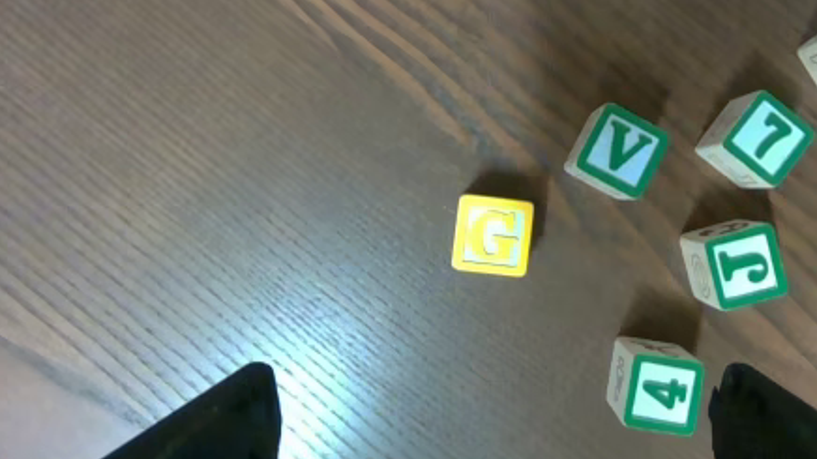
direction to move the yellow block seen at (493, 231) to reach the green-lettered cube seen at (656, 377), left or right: right
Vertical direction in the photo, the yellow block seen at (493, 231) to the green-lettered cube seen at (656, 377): down.
